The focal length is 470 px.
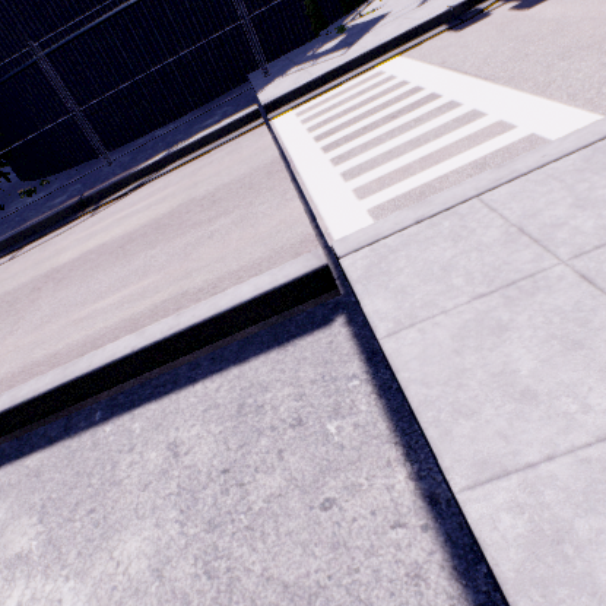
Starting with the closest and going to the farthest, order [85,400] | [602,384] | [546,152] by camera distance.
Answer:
[602,384] < [546,152] < [85,400]

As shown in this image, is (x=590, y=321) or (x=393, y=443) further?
(x=393, y=443)

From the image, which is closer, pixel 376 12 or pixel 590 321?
pixel 590 321

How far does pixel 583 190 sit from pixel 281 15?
14021mm

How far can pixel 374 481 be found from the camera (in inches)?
110

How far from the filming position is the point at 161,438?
3925mm

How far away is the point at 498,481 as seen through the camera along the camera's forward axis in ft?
6.73

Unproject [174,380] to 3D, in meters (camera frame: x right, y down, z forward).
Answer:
(-1.29, 0.79, 4.56)

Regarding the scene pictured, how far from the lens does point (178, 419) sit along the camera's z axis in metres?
4.04

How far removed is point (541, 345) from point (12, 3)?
1674 cm

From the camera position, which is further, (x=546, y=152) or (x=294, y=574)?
(x=546, y=152)

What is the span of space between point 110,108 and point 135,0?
2.94 m

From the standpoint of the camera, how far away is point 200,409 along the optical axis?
4037 millimetres

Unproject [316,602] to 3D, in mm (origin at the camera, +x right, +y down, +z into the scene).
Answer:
(70, 1611, 2314)

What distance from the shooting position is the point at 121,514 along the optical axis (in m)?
3.38

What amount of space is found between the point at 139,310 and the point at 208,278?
0.95 m

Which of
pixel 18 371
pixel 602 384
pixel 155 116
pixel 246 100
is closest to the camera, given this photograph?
pixel 602 384

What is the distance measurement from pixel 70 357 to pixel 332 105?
22.2 ft

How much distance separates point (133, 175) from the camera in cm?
1099

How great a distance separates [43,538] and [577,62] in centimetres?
780

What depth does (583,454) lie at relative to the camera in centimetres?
201

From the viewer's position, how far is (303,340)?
4260 millimetres

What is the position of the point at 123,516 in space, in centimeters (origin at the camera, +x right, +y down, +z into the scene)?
(-138, 164, 336)
